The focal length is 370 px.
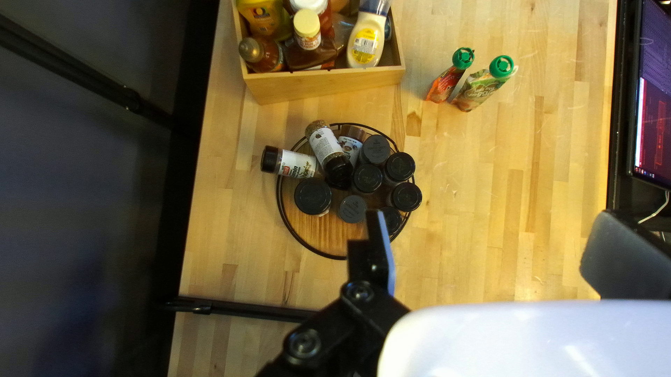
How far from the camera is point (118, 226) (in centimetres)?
71.2

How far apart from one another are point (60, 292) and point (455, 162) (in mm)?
704

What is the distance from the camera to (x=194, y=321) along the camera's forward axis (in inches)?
26.30

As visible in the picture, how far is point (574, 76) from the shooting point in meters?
0.70

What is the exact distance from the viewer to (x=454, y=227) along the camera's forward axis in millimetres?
676

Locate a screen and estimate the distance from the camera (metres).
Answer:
(654,105), 0.709 metres

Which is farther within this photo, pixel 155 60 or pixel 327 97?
pixel 155 60

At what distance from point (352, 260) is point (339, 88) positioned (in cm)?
59.0

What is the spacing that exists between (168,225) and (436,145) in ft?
2.13

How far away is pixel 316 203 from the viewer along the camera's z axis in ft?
1.74

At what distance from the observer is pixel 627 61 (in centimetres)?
69.3

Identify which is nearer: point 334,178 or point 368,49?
point 334,178

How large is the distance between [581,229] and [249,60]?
65.3 cm

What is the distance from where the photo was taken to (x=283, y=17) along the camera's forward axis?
543 mm

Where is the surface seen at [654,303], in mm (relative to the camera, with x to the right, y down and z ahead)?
(71, 24, 81)

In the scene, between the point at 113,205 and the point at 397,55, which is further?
the point at 113,205

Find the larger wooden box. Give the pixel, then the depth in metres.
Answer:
(325, 85), 0.646 metres

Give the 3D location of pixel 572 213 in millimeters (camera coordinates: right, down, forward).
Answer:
(440, 31, 677)

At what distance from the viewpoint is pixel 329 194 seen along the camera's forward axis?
1.735ft
